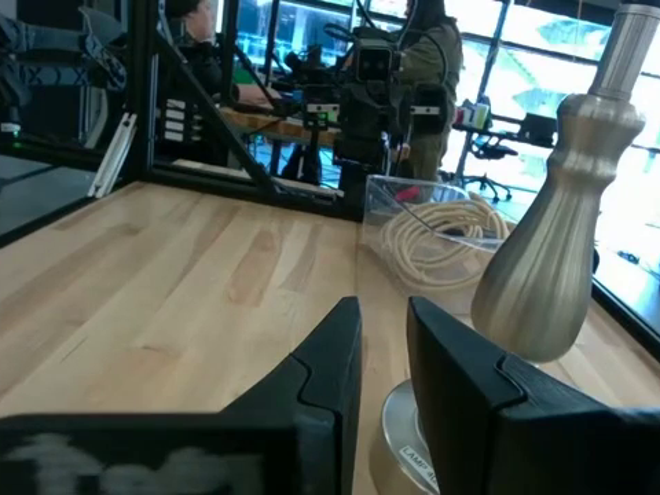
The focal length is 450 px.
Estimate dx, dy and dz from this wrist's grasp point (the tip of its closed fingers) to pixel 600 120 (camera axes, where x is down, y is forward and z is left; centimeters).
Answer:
(-7.7, 9.2, -11.0)

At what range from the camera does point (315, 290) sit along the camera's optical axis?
0.501m

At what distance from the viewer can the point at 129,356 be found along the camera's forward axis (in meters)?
0.353

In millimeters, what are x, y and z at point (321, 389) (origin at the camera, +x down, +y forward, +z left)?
(20, 64, 1)

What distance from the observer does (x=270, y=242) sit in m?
0.603

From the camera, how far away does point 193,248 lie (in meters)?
0.546

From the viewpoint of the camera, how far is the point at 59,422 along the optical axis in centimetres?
3.6

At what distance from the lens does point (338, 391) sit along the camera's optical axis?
63 mm

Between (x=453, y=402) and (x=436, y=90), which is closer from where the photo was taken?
(x=453, y=402)

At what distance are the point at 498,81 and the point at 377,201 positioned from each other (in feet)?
13.222

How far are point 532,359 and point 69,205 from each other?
592mm

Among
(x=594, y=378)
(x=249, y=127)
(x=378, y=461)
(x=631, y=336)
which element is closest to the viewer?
(x=378, y=461)

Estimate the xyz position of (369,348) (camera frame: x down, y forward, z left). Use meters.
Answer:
(0.093, 0.413, -0.037)

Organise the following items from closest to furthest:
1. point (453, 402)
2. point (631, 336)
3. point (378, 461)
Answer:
point (453, 402) < point (378, 461) < point (631, 336)

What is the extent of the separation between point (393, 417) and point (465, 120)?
13.651 feet

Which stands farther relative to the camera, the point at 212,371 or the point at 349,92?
the point at 349,92

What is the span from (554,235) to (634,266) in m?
4.081

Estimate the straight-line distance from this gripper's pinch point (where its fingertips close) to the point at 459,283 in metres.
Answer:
0.413

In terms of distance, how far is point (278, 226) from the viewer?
2.171 feet

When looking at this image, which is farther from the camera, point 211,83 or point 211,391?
point 211,83

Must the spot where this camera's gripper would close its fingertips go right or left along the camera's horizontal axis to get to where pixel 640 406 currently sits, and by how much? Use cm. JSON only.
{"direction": "right", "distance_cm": 27.5}

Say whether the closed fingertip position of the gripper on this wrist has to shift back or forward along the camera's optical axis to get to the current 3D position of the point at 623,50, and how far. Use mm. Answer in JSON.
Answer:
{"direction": "forward", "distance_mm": 85}

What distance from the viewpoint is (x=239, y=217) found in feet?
2.179

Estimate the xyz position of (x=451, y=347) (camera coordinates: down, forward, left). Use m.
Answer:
(0.018, 0.080, -0.022)

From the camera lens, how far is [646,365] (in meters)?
0.472

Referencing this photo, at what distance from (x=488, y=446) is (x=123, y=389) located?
0.315m

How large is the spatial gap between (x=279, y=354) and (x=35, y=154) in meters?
0.618
